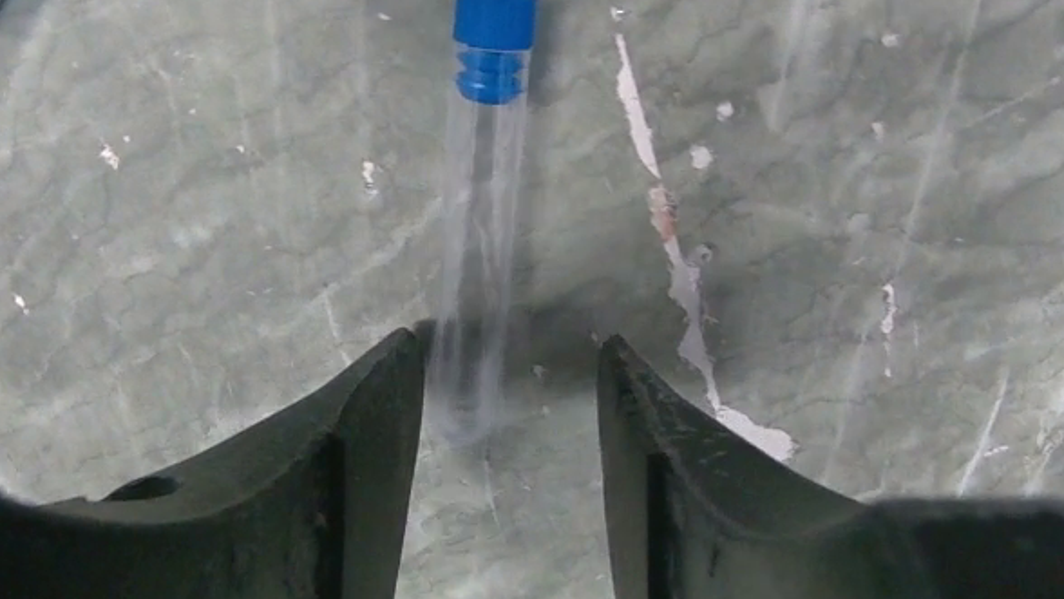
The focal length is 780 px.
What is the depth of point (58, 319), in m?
0.15
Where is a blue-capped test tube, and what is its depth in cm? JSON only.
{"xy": [496, 11], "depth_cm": 12.0}
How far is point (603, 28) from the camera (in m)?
0.13
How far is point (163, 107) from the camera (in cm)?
13.6
